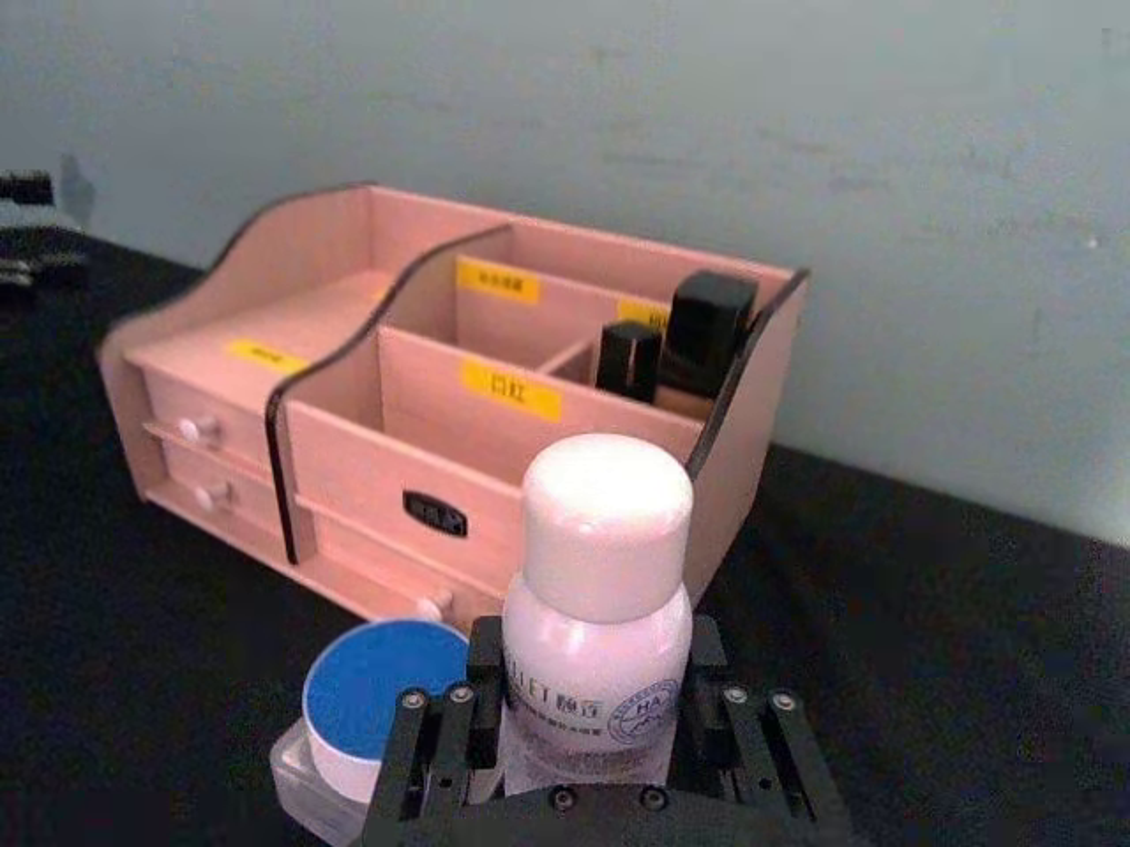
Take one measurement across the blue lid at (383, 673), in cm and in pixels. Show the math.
Real span: about 4.9 cm
Edge pixels: (319, 736), (435, 624)
Apparent span = sqrt((435 - 319)^2 + (736 - 624)^2) = 161 px
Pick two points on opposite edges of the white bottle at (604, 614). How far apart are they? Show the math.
Real span: about 3.9 cm
Edge pixels: (504, 612), (691, 617)
Apparent span = sqrt((691 - 504)^2 + (617 - 612)^2) = 187 px
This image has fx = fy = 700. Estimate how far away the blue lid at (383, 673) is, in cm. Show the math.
Depth = focal length * real span / apparent span = 700 * 4.9 / 161 = 21.3 cm
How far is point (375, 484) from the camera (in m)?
0.274
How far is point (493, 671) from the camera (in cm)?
14.6
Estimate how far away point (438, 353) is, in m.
0.306
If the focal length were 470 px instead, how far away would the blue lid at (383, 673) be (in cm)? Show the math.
Depth = focal length * real span / apparent span = 470 * 4.9 / 161 = 14.3 cm
